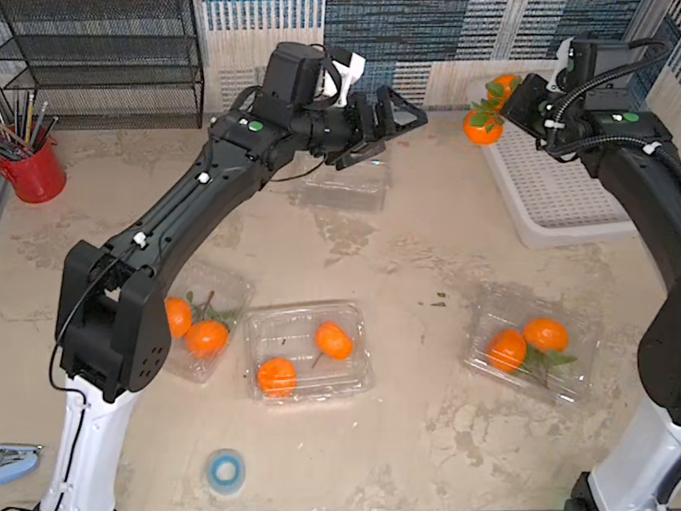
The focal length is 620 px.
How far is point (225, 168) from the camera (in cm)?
63.0
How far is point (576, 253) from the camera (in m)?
1.03
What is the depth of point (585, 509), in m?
0.68
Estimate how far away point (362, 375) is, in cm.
82.8
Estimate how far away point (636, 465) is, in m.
0.60
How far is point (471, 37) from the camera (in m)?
1.15
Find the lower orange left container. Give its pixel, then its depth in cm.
(206, 339), 87.7 cm
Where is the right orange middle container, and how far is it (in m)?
(330, 336), 0.888 m
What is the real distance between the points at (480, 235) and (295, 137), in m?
0.49
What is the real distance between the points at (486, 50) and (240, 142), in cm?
69.5
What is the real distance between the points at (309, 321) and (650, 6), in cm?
78.3
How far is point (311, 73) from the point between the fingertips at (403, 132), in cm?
19.4
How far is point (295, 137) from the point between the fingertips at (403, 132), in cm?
20.3
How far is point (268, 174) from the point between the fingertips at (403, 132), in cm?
24.2
